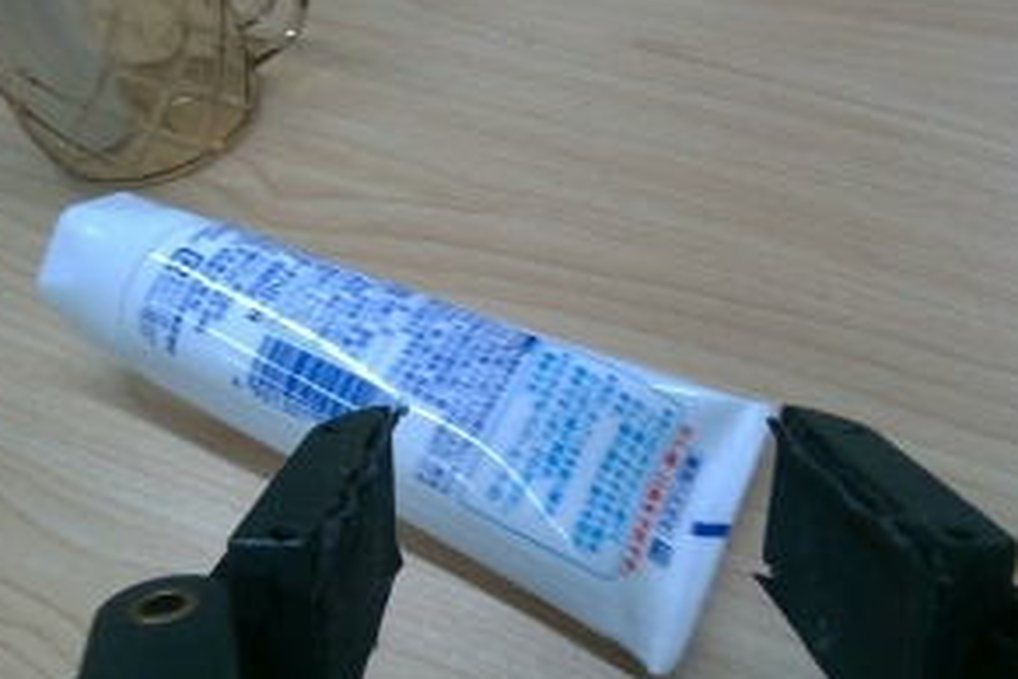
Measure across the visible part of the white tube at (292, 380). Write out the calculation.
True size ≈ 15.3 cm
Opposite edges: (39, 284), (723, 543)
Size in the image = √((723 − 39)² + (543 − 284)²) = 731 px
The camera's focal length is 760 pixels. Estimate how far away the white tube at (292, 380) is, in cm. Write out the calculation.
Depth = focal length × true size / size in the image = 760 × 15.3 / 731 = 15.9 cm
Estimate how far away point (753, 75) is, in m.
0.24
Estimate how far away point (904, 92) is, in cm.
22.7
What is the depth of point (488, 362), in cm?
14.9
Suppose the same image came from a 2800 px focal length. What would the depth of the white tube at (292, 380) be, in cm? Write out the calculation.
Depth = focal length × true size / size in the image = 2800 × 15.3 / 731 = 58.6 cm
